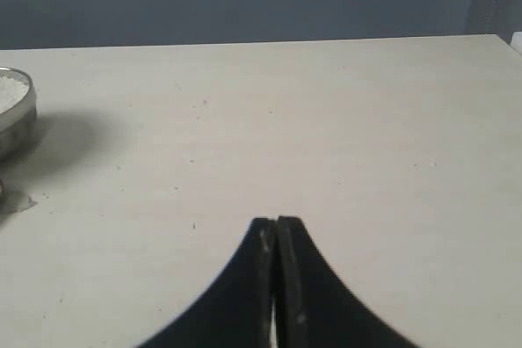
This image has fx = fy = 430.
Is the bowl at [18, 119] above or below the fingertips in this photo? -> above
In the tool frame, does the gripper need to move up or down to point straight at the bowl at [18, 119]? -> down
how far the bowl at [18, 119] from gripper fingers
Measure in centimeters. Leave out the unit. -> 37.8
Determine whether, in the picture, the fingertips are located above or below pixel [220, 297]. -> above
